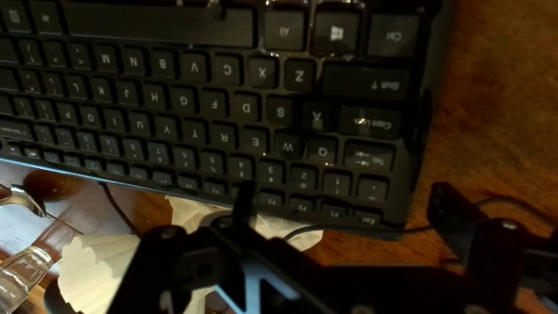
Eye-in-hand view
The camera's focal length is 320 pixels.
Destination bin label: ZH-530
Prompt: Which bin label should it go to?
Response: ZH-530

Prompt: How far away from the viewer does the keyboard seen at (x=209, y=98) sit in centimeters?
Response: 17.2 cm

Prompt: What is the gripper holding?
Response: The gripper doesn't appear to be holding anything.

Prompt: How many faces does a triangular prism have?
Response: A triangular prism has five faces.

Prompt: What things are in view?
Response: A black keyboard, a dark cable, pale cream papery items, a clear glass object, a shiny metal object and black gripper parts are in view.

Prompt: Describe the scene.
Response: A black keyboard lies upside down to the camera on a brown wooden surface, with a dark cable nearby. Pale cream papery items, a clear glass object and a shiny metal piece are toward the lower left. Dark gripper parts reach in from the bottom edge.

